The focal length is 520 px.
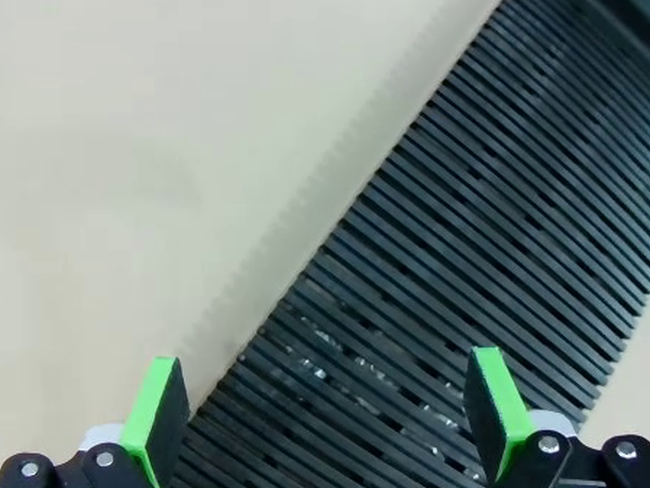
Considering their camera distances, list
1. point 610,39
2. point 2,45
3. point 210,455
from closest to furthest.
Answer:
point 210,455, point 2,45, point 610,39

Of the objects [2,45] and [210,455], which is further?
[2,45]

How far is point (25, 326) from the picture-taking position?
0.236m

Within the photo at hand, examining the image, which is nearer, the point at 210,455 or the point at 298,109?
the point at 210,455

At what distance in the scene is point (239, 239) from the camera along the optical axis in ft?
0.846

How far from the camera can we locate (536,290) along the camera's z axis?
0.255 m

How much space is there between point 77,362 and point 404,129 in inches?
8.33

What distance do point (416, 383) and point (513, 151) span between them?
0.130 metres

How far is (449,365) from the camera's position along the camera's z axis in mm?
245

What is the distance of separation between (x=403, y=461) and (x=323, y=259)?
0.105 meters

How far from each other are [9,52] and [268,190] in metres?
0.175

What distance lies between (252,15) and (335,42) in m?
0.050

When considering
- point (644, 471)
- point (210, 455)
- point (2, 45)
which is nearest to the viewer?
point (644, 471)

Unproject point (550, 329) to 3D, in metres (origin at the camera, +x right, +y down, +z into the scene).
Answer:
(0.118, 0.046, 0.254)

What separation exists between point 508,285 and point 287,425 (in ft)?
0.420

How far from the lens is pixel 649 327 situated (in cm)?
28.2

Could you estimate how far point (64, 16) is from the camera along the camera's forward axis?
0.839ft

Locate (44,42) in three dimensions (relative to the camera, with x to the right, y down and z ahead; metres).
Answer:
(-0.161, -0.113, 0.252)

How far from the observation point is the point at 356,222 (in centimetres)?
24.5

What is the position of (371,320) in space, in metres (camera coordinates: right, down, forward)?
(0.022, 0.036, 0.241)

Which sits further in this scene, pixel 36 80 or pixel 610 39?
pixel 610 39

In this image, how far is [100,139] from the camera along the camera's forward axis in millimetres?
252

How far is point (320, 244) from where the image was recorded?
0.263 m
